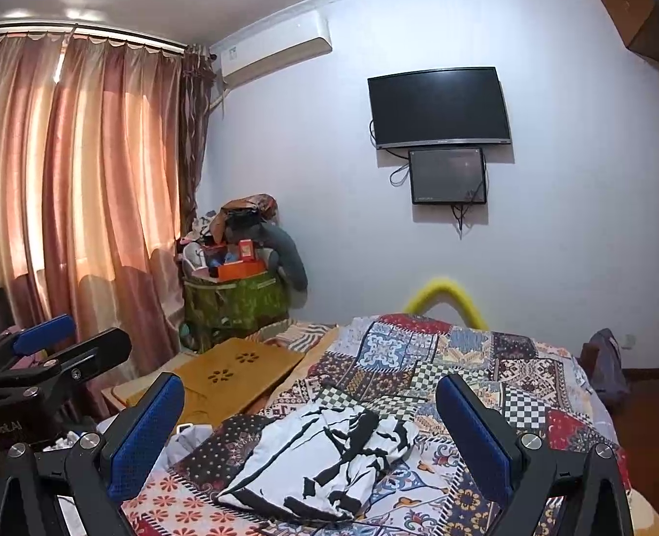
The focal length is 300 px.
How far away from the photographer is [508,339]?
795mm

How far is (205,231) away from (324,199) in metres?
0.85

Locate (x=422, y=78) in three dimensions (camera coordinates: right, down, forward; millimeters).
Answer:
(516, -1032, 1354)

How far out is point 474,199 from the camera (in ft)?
4.50

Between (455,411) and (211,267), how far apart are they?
1862 mm

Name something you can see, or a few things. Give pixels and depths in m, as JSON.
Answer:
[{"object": "drawn curtains", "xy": [73, 175], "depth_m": 1.162}]

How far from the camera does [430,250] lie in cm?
159.9

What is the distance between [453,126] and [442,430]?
1.43 metres

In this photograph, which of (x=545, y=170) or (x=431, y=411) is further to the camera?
(x=545, y=170)

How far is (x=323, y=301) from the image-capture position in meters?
1.95

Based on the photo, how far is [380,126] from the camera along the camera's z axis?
1.51 m

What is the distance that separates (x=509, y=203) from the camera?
135.6 cm

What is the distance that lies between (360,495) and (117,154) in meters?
2.01

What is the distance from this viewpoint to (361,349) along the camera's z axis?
86.6cm

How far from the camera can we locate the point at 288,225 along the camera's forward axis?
6.457 feet

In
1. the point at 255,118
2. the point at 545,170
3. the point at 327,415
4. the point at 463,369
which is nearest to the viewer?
the point at 327,415

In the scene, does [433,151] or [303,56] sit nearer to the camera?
[433,151]

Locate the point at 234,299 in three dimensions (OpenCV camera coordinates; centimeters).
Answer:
(-54.6, 17.8, 166.6)
